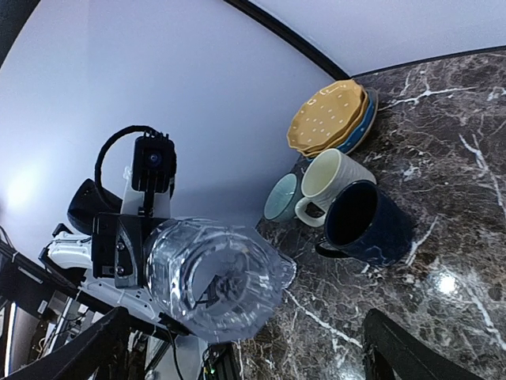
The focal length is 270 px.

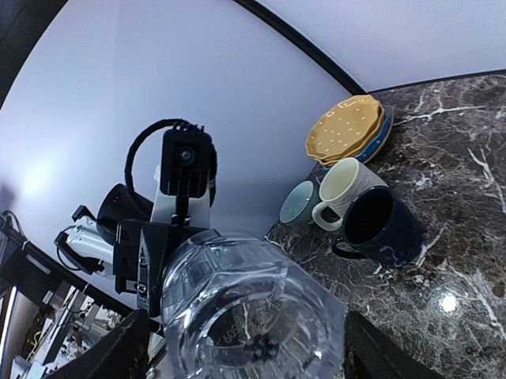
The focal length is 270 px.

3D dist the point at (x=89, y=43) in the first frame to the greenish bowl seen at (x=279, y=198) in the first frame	66.2cm
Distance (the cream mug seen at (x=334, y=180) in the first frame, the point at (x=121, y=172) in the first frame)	56.0cm
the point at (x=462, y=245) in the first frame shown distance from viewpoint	22.4cm
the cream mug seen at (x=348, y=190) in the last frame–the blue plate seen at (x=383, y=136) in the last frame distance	16.9cm
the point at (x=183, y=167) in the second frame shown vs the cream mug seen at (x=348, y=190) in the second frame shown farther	the cream mug seen at (x=348, y=190) in the second frame shown
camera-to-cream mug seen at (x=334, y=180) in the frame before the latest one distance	37.2cm
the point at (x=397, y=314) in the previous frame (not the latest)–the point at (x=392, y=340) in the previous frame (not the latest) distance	24.3cm
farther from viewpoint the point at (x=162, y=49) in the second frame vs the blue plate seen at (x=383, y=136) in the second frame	the point at (x=162, y=49) in the second frame
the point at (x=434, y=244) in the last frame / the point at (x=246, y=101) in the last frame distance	60.1cm
